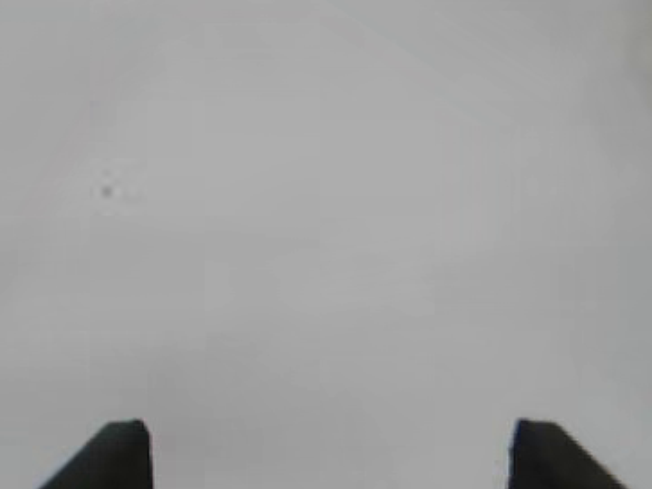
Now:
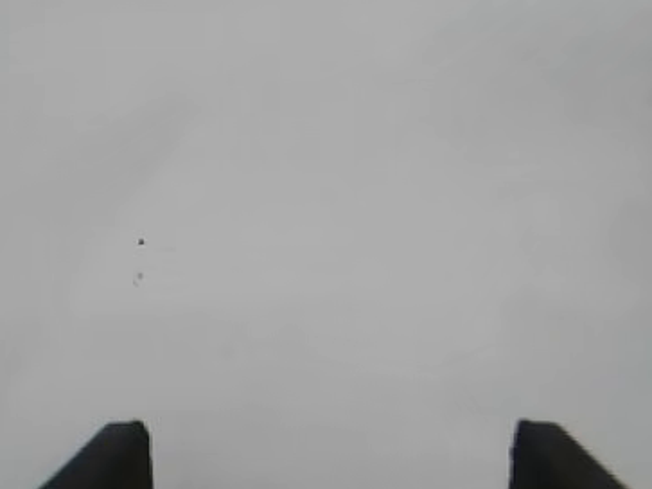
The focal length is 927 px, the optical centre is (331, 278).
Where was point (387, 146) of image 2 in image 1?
[356, 70]
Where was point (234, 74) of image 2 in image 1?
out of view
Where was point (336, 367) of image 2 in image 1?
[314, 301]
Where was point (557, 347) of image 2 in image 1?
[531, 273]
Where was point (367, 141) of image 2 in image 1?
[335, 65]
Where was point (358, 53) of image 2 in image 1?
out of view
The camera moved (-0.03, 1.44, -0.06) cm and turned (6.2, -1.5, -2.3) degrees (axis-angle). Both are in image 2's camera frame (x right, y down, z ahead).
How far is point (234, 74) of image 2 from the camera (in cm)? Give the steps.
Same point in image 1: out of view, so can't triangulate
Depth ≈ 50.1 cm
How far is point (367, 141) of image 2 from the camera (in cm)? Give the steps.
Same point in image 1: (335, 65)
Lens distortion: small
Without the rotation = (335, 65) rotated by (-6.2, 1.5, 2.3) degrees = (365, 169)
Disparity in y = 169 - 141 = 28 px
Pixels from centre = 169 - 278 = -109 px
Depth = (focal length * move down - pixels from centre * move ahead) / disparity = (927 * 1.44 - (-109) * (-0.06)) / 28 = (1334.88 - 6.54) / 28 = 1328.34 / 28 = 47.4 cm
